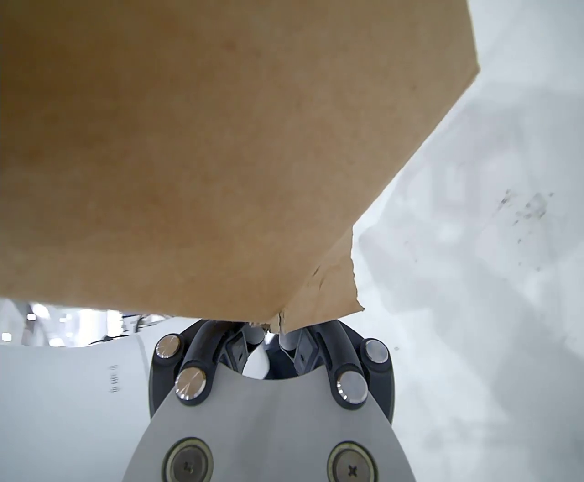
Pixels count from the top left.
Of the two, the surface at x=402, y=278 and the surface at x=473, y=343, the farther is the surface at x=402, y=278.
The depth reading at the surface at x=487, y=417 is 12.7 cm.
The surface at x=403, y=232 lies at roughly 17.5 cm from the camera.
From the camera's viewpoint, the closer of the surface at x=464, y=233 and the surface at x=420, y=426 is the surface at x=464, y=233.
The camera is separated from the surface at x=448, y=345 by 15.0 cm.
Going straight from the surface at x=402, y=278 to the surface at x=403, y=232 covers 3.9 cm.
